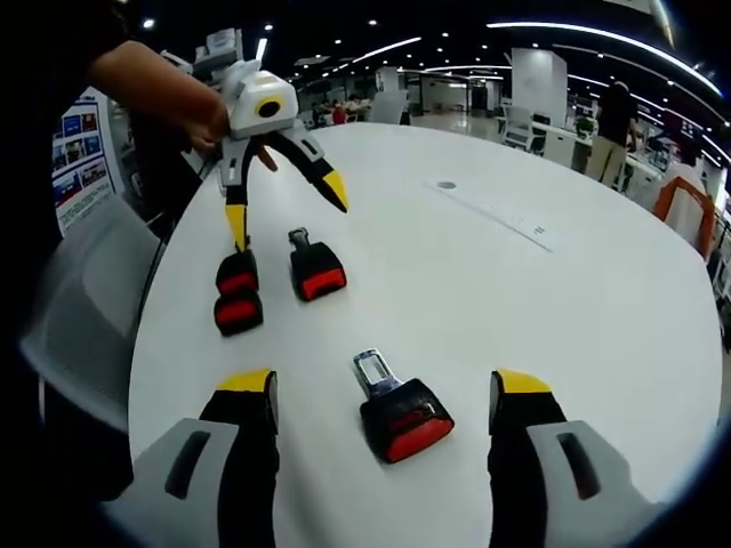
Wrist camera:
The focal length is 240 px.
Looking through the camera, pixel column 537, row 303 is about eight inches away.
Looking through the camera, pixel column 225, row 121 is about eight inches away.
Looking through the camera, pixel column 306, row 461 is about five inches away.
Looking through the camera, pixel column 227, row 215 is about eight inches away.
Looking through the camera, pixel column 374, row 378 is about six inches away.
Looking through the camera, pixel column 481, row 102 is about one hundred seventy-eight inches away.
